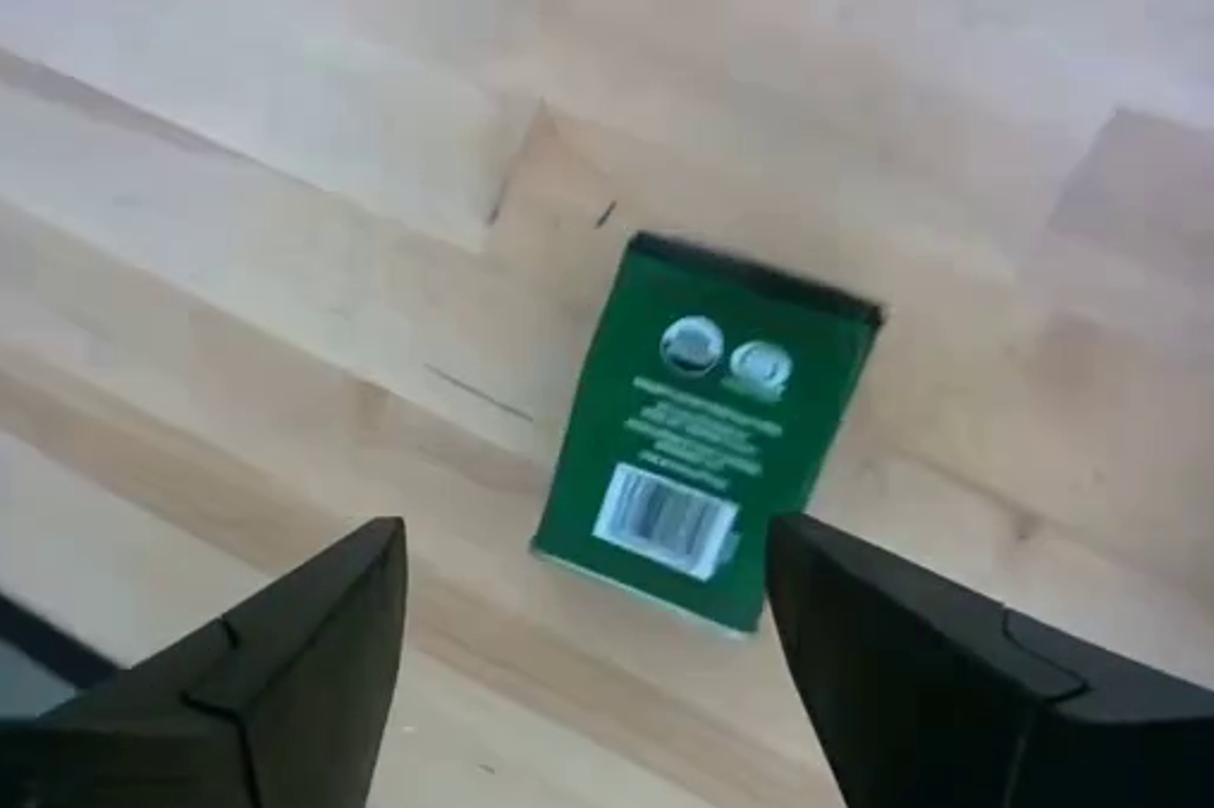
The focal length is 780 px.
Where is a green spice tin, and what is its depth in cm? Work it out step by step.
Position in the image: (708, 436)
Opposite edges: (628, 588), (762, 266)
Size in the image = sqrt((762 - 628)^2 + (588 - 266)^2) = 349 px
Real size ≈ 7.9 cm
Depth = focal length * real size / size in the image = 780 * 7.9 / 349 = 17.7 cm
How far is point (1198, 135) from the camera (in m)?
0.16
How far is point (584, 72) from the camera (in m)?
0.20
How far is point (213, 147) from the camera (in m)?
0.23
